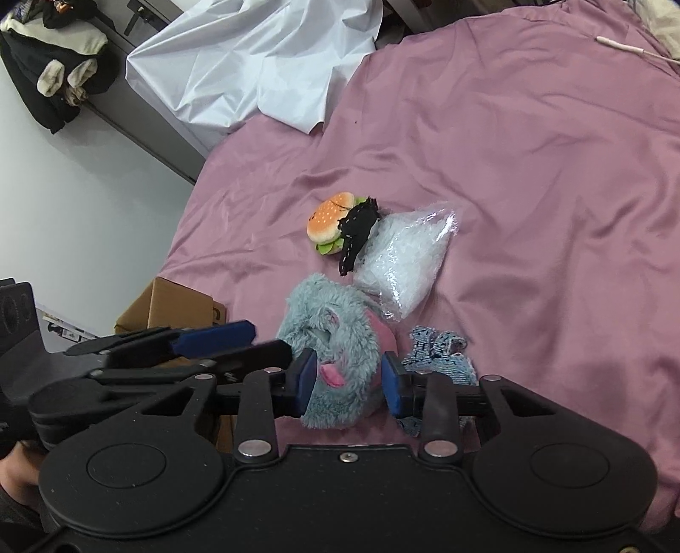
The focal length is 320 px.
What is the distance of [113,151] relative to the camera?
1.158 metres

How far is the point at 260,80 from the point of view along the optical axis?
545 millimetres

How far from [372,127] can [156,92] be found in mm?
595

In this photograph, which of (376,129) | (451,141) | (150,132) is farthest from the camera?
(150,132)

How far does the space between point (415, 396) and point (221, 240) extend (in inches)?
16.03

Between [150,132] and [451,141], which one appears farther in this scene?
[150,132]

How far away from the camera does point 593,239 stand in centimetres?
15.8

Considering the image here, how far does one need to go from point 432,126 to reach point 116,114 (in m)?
1.610

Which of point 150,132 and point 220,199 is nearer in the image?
point 220,199

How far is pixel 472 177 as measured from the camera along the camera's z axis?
0.228 m

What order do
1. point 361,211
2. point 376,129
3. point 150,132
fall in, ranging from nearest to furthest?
point 361,211 < point 376,129 < point 150,132

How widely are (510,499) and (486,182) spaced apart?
22.7cm

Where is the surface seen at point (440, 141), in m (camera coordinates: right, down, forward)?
(0.083, -0.127, 0.260)

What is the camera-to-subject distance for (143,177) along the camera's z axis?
1.320m

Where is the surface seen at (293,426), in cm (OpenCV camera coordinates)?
(-4.4, 11.4, 22.9)

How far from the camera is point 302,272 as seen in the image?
29.8 centimetres

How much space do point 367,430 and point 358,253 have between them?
0.125 meters

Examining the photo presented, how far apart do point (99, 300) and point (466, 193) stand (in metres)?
1.516

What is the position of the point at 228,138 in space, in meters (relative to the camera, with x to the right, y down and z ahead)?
(-0.259, -0.305, 0.600)

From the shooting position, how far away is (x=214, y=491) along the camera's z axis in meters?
0.041

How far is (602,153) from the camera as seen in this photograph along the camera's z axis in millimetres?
171

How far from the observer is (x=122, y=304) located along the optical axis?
47.70 inches

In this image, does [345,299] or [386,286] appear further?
[386,286]
